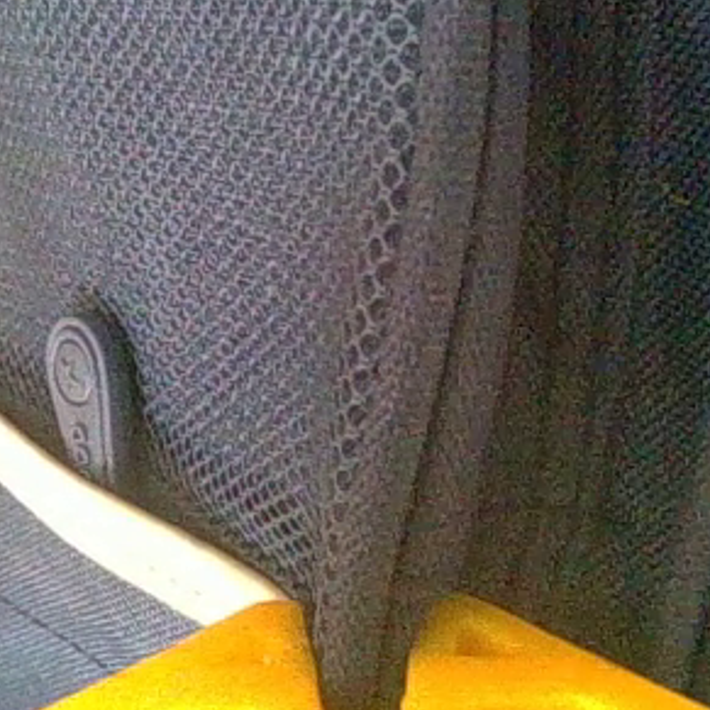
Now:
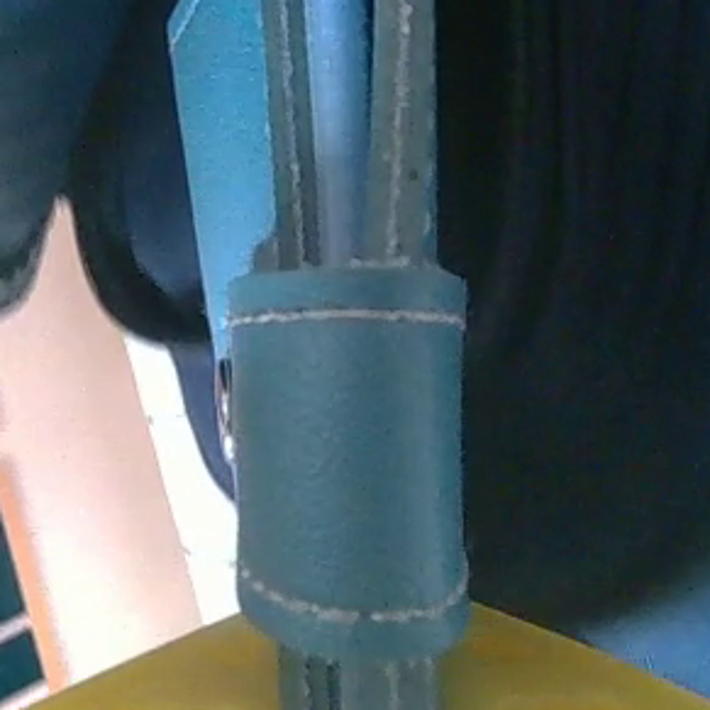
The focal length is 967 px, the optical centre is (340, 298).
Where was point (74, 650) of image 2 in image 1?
out of view
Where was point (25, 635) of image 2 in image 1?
out of view
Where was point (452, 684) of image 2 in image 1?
on the gripper
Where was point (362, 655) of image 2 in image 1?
moved
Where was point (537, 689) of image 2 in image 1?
on the gripper
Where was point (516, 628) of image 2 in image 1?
on the gripper
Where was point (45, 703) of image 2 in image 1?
on the gripper
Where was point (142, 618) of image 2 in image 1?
out of view
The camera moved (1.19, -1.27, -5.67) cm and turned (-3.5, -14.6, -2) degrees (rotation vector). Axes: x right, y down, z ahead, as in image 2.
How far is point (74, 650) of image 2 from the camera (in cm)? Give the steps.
In image 1: out of view, so can't triangulate
Depth ≈ 72.8 cm
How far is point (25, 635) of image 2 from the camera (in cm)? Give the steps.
In image 1: out of view, so can't triangulate
Depth ≈ 71.8 cm
